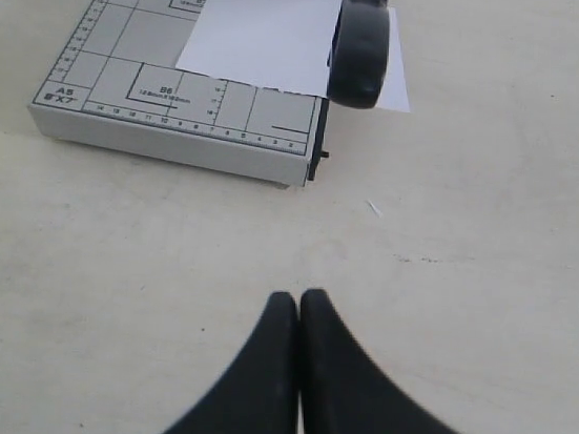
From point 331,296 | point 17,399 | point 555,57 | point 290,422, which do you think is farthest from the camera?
point 555,57

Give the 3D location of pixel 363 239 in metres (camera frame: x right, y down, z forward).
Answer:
(0.048, 0.014, 0.339)

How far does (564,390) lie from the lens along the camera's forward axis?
0.302 meters

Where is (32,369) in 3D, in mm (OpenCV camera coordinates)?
(-135, 80, 281)

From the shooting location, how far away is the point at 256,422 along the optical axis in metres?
0.070

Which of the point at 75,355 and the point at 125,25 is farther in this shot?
the point at 125,25

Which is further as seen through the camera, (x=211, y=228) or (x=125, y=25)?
(x=125, y=25)

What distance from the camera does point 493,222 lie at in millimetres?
355

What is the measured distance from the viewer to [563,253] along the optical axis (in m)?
0.348

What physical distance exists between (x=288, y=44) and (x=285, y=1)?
0.164 feet

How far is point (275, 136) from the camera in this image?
32.6cm

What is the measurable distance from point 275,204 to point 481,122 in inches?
7.14

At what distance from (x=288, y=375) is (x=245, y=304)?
0.746 feet

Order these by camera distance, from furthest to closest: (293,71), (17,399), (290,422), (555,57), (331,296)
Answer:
(555,57) > (293,71) > (331,296) > (17,399) > (290,422)

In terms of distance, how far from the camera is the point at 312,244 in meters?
0.334

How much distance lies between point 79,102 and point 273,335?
11.01 inches

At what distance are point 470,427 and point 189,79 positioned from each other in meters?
0.269

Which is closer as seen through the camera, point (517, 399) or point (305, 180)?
point (517, 399)

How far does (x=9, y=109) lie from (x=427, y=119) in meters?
0.305

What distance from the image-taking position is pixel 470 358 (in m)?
0.306

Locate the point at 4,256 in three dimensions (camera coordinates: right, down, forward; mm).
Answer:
(-167, 23, 311)

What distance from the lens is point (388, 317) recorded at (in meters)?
0.314

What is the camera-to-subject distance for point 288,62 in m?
0.361
